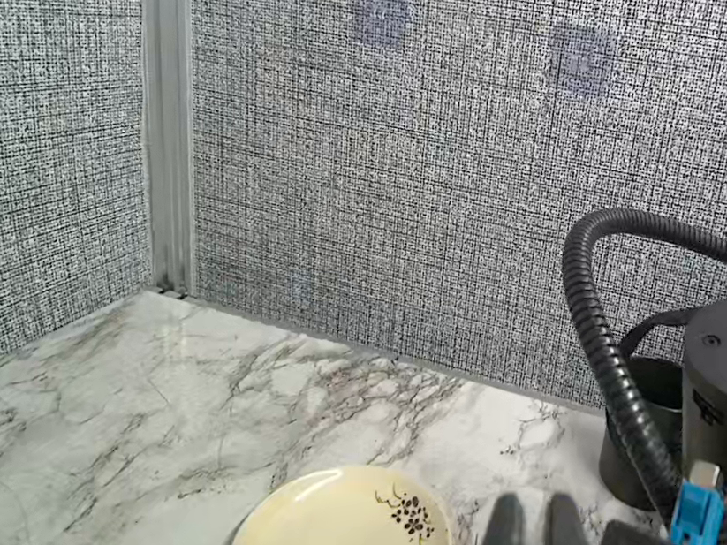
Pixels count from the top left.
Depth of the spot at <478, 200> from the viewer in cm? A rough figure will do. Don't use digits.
sixty-six centimetres

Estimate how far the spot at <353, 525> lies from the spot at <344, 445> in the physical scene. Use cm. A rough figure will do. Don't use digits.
nine centimetres

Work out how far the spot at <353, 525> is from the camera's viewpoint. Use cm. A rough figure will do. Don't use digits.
forty-seven centimetres

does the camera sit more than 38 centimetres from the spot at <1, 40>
yes

